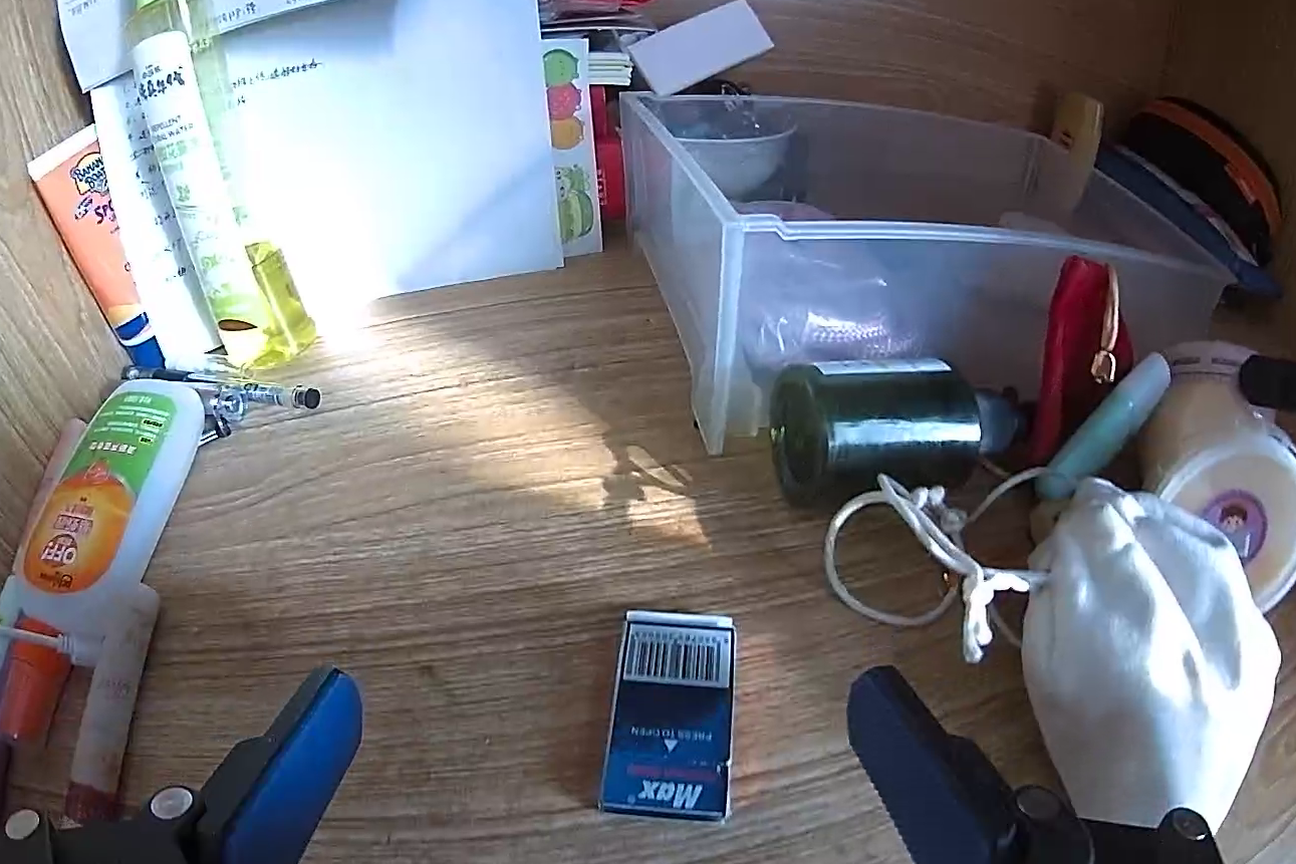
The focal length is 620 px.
> is the staple box over 4 cm wide
True or false?
false
> Can you tell how far the staple box is from the camera, in centimetres?
13.0 cm
